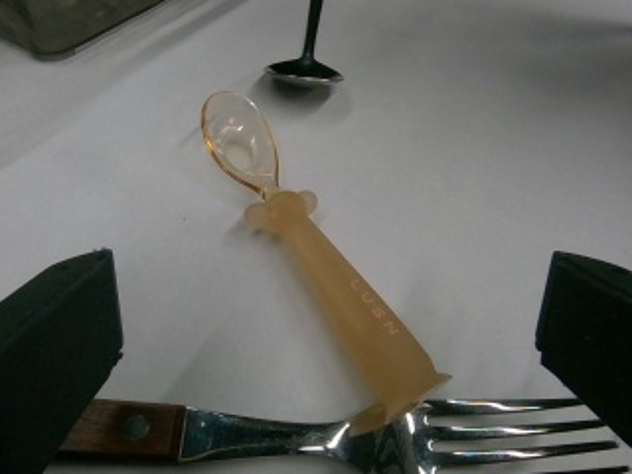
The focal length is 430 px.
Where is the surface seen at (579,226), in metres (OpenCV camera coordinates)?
(0.107, -0.004, 0.180)

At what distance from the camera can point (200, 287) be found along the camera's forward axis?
0.432ft

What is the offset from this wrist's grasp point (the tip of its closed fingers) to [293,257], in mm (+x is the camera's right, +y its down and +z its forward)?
(-11, 1, 31)

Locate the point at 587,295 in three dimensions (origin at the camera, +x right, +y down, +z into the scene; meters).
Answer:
(0.046, 0.010, 0.075)

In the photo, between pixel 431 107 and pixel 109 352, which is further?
pixel 431 107

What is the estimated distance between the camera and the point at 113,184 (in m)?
0.149

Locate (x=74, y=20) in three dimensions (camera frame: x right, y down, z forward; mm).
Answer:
(-107, -95, 180)

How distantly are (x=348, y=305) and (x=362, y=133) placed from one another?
0.097 meters

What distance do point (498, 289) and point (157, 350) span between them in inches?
4.51

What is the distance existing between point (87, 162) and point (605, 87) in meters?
0.277

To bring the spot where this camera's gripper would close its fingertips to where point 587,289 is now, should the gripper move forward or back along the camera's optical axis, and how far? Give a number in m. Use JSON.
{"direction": "back", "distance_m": 0.038}

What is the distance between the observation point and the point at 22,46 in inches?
7.11

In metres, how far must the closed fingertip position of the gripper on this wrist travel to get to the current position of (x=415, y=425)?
0.049

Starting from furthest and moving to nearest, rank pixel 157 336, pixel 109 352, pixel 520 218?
pixel 520 218, pixel 157 336, pixel 109 352

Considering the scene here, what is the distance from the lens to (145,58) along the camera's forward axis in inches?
7.74

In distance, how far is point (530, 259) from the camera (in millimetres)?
164

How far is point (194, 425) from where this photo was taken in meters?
0.103

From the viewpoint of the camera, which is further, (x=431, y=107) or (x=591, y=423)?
(x=431, y=107)

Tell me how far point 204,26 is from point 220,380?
0.187 meters

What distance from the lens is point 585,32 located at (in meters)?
0.298

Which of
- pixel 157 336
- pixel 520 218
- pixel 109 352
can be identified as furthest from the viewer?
pixel 520 218

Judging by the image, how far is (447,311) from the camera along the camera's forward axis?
143mm

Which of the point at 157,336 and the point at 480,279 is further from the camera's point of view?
the point at 480,279

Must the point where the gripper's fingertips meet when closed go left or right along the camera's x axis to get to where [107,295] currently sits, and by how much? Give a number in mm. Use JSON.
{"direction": "left", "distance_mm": 42}

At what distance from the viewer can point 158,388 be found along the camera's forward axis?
0.112 meters

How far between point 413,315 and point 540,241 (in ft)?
0.220

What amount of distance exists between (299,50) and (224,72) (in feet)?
0.151
